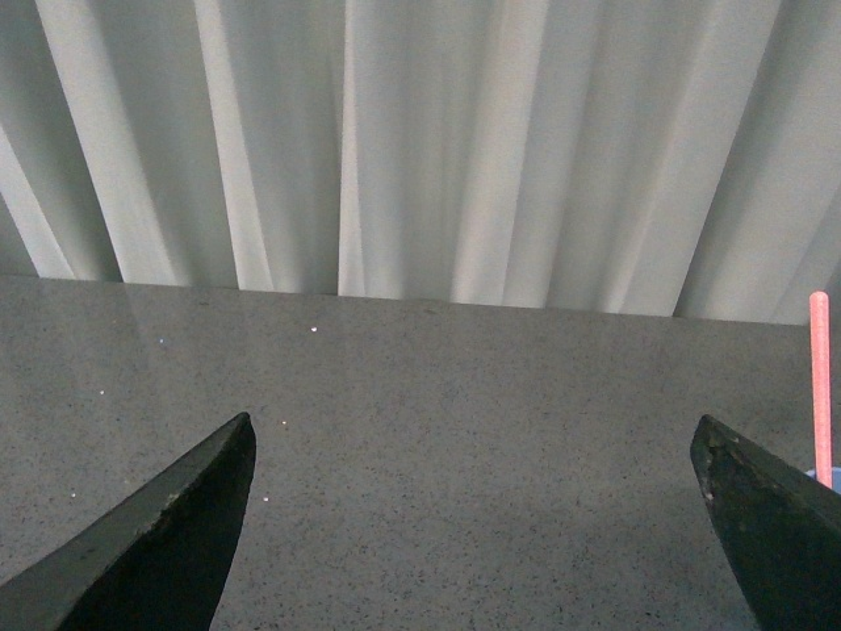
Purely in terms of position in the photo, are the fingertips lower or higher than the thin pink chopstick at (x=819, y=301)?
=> The fingertips are lower in the photo.
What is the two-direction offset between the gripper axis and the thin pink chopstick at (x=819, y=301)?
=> The sideways and vertical offset from the gripper's axis to the thin pink chopstick at (x=819, y=301) is 21.5 centimeters to the right and 6.6 centimeters down.
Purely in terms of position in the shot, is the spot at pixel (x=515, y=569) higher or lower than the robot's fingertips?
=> The spot at pixel (x=515, y=569) is lower in the shot.
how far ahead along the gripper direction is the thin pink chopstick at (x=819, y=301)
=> The along-axis distance from the fingertips to the thin pink chopstick at (x=819, y=301) works out to 18.0 centimeters.
